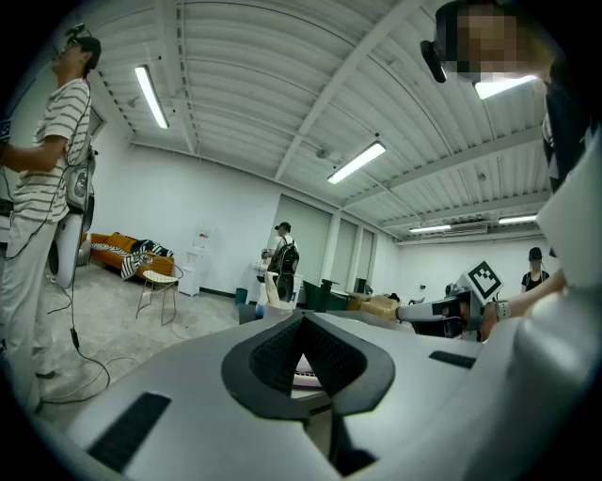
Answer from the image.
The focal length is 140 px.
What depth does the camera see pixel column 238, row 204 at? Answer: approximately 2776 mm
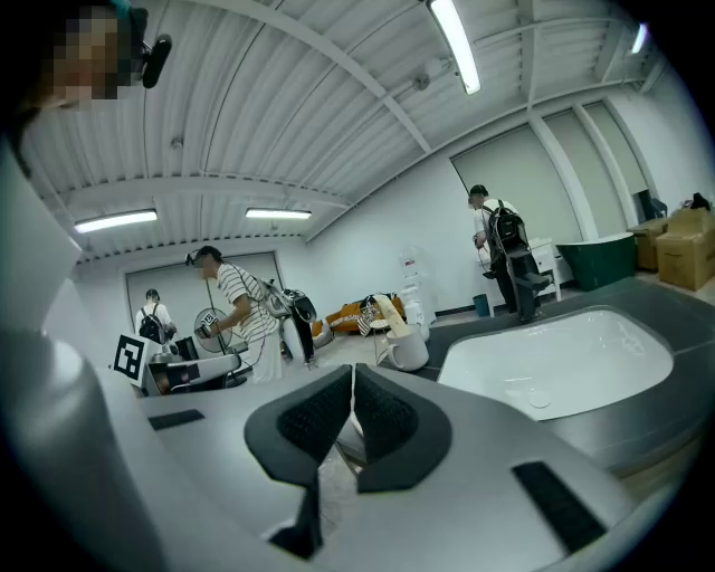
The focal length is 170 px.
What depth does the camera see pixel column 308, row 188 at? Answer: approximately 2681 mm
